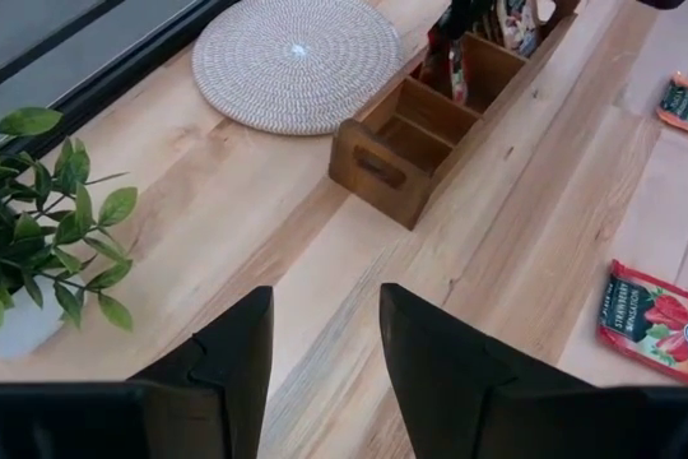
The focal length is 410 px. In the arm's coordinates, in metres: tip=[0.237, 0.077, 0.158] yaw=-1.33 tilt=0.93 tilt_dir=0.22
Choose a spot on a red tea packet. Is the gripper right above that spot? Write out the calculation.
Red tea packet: pixel (647, 324)
Where the gripper would land: (300, 414)
Offset right in the picture ≈ 0.226 m
Offset up in the picture ≈ 0.052 m
Picture right, in the arm's axes = (cos(yaw), sin(yaw)) = (cos(-1.33), sin(-1.33)) = (0.238, -0.971)
Picture up, in the arm's axes = (-sin(yaw), cos(yaw)) = (0.971, 0.238)
Move = offset right × picture right + offset up × picture up = 0.226 × (0.238, -0.971) + 0.052 × (0.971, 0.238) = (0.104, -0.207) m
Goal = tip + move = (0.237, 0.077) + (0.104, -0.207) = (0.341, -0.130) m
Length of the move = √(0.104² + (-0.207)²) = 0.232 m
Lined up (within 0.02 m)? 0.232 ≥ 0.02, so no
